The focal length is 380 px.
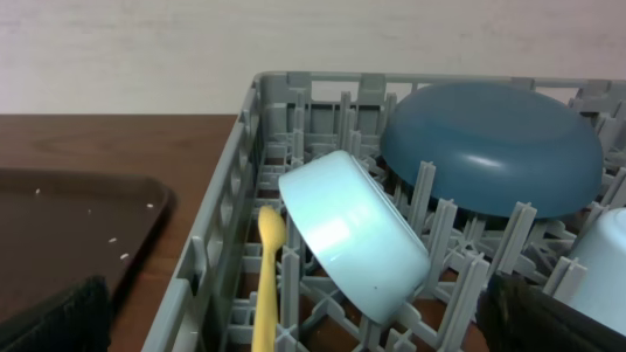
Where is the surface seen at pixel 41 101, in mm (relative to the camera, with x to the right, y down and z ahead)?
(-430, -118, 568)

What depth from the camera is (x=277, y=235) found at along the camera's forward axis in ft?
1.050

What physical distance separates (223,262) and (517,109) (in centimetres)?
29.7

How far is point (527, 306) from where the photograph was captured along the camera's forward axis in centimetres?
8.1

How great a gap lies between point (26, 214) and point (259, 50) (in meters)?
0.362

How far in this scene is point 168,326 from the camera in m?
0.164

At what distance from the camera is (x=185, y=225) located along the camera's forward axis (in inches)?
14.77

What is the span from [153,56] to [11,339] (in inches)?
22.01

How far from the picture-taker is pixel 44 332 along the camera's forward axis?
6.8cm

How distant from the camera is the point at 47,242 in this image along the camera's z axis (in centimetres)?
33.7

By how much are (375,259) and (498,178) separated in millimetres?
153

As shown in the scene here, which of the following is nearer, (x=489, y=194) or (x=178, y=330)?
(x=178, y=330)

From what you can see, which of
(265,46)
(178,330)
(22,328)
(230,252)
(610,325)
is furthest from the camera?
(265,46)

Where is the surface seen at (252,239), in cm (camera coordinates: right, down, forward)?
(-5.5, 5.7, 34.1)

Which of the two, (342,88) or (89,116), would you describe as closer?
(342,88)

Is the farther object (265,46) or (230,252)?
(265,46)

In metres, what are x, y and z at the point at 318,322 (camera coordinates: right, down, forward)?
(0.003, 0.106, 0.279)

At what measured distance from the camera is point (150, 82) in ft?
1.854

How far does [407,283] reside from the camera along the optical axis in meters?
0.222

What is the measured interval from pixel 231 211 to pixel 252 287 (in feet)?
0.216

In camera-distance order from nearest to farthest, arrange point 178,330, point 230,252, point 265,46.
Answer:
1. point 178,330
2. point 230,252
3. point 265,46

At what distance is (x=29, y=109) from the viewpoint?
1.881ft

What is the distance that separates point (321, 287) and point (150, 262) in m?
0.155
